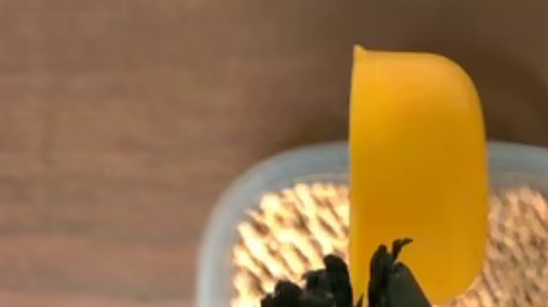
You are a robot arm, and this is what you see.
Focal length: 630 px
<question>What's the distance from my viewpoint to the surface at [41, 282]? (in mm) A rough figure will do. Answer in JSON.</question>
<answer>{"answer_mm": 299}</answer>
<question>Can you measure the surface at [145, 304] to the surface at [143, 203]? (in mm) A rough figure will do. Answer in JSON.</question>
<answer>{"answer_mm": 45}</answer>
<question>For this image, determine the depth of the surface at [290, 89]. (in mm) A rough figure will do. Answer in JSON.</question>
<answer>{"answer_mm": 311}</answer>
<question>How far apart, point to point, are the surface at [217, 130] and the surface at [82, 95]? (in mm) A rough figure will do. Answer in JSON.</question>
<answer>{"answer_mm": 68}</answer>
